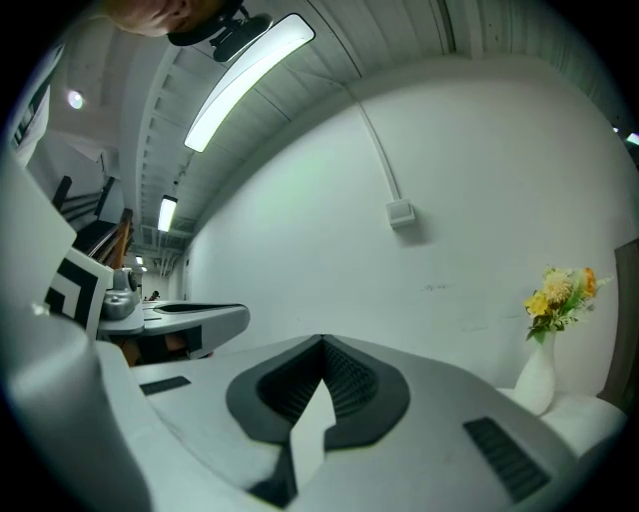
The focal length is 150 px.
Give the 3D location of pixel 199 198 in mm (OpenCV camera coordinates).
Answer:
(-1953, -960, 1951)

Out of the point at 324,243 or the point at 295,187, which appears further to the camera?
the point at 295,187

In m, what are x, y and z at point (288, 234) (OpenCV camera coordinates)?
(-0.181, -0.132, 0.831)

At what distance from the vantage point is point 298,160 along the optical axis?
0.895m

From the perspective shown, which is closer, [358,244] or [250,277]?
[358,244]

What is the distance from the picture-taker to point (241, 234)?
1.190 m

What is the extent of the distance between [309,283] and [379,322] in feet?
1.156

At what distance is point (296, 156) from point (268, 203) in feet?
1.259

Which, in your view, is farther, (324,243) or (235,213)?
(235,213)

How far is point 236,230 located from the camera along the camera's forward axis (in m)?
1.266

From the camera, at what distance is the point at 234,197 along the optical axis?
1452mm

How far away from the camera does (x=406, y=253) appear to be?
1.553 ft

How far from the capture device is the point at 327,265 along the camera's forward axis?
0.650m

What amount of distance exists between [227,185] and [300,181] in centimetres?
149.0

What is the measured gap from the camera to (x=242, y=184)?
4.521ft

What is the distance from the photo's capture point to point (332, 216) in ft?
2.202

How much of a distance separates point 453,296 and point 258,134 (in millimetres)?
1901

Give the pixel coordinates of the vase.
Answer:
[536, 376]
